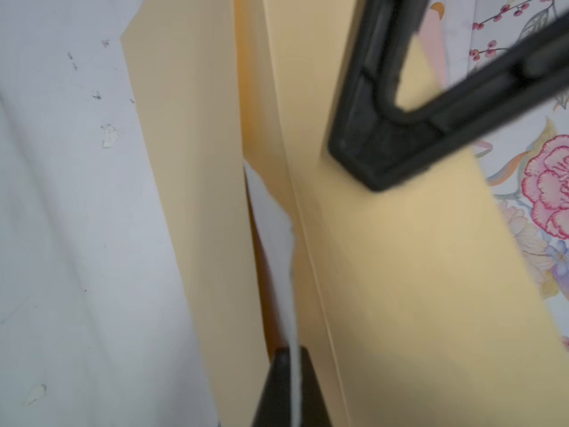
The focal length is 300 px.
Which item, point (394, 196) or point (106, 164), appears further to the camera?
point (106, 164)

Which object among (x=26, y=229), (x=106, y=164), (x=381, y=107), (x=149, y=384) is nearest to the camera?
(x=381, y=107)

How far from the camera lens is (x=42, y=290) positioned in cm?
16.8

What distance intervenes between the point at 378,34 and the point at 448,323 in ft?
0.20

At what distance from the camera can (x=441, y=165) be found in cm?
6.3

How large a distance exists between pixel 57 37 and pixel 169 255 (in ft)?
0.44

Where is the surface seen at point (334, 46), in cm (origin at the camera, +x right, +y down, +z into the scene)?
(1.2, -3.7, 6.9)

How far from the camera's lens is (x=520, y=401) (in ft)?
0.23

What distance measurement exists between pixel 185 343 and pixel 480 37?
0.73 metres

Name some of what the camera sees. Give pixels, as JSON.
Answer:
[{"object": "letter paper", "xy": [275, 226]}]

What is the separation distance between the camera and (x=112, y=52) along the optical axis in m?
0.18

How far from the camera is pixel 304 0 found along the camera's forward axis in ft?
0.23

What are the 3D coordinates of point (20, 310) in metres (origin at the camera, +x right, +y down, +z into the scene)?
(-0.139, 0.048, 0.163)

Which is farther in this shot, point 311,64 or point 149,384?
point 149,384

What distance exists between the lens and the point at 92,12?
0.17 meters

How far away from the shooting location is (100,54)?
0.17m

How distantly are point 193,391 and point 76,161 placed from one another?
17.0 cm

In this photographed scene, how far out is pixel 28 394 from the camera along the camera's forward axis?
0.17 m
